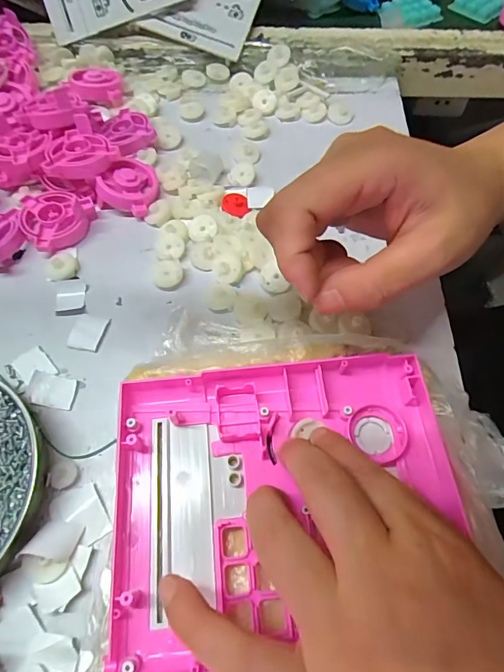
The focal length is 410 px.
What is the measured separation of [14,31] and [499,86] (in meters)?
0.498

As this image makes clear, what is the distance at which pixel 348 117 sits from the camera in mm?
388

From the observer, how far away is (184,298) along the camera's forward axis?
11.70 inches

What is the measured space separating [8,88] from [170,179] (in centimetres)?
16.5

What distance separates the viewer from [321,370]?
0.765 ft

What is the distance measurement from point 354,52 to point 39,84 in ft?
1.028

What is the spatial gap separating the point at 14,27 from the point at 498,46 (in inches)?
18.87

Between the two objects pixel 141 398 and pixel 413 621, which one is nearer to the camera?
pixel 413 621

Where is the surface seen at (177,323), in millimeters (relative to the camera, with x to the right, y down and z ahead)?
(-50, -8, 279)

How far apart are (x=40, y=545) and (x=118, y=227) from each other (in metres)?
0.225

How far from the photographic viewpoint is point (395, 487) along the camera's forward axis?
16.9cm

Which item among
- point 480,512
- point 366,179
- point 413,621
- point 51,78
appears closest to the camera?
point 413,621

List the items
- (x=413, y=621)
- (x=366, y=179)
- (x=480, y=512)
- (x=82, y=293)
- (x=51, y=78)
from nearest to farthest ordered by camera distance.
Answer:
1. (x=413, y=621)
2. (x=366, y=179)
3. (x=480, y=512)
4. (x=82, y=293)
5. (x=51, y=78)

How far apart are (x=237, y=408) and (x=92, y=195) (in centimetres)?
22.3

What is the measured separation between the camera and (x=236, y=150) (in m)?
0.363

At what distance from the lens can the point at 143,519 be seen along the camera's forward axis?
0.667 ft

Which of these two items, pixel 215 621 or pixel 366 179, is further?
pixel 366 179

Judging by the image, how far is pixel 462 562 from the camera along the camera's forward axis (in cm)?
13.9

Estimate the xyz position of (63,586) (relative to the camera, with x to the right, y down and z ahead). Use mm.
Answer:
(-96, 127, 211)

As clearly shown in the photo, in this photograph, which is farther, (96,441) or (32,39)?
(32,39)

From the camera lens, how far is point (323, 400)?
0.229 metres

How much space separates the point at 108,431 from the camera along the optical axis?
25.4 cm

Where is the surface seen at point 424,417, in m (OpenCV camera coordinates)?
(0.093, 0.044, 0.223)
